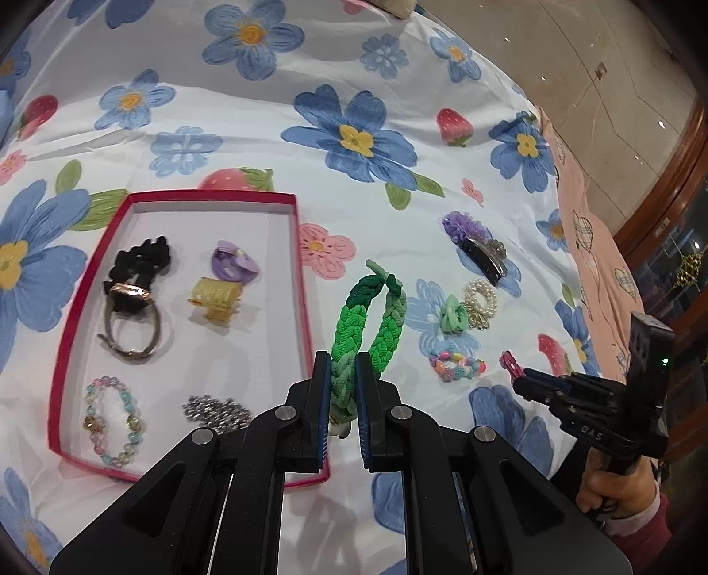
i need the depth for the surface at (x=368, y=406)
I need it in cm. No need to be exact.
8 cm
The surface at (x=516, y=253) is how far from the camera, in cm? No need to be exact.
49 cm
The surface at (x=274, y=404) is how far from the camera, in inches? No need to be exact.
7 in
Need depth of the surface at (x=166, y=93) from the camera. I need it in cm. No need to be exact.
29 cm
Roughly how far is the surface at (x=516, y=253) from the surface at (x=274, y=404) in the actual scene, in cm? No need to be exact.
54 cm
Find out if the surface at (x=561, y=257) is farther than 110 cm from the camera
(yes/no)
no
